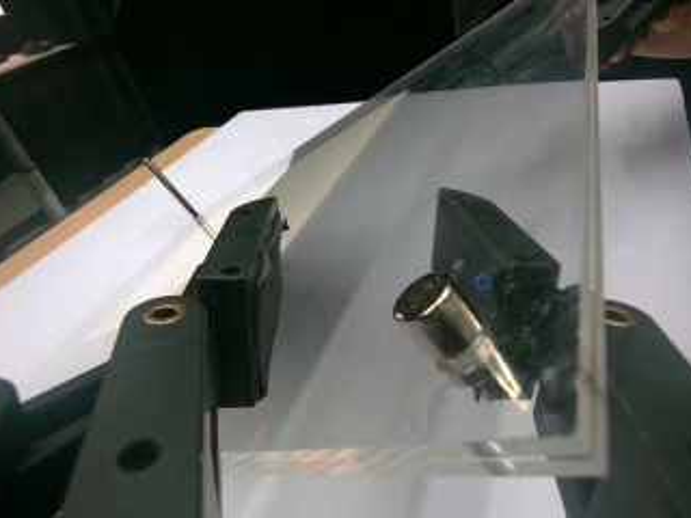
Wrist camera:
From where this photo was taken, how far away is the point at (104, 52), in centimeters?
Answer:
Roughly 126.5cm.
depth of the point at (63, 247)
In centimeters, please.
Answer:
About 43.2cm.
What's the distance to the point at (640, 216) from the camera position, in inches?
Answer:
It's about 11.3in away.
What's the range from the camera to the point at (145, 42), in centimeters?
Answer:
132.7cm or so.
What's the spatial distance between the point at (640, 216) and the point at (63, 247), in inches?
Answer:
roughly 18.5in
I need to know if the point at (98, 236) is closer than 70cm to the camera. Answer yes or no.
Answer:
Yes.
